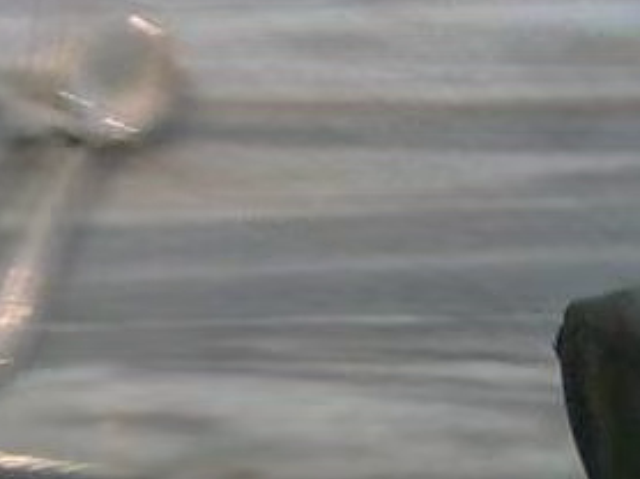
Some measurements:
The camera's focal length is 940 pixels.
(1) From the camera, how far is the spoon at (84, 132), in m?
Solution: 0.313
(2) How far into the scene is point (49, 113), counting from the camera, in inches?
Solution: 12.8
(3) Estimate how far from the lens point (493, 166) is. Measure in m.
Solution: 0.310
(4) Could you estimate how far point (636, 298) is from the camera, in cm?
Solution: 9.9
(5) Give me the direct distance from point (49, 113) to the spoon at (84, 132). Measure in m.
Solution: 0.022
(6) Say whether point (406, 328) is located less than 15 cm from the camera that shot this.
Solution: No.
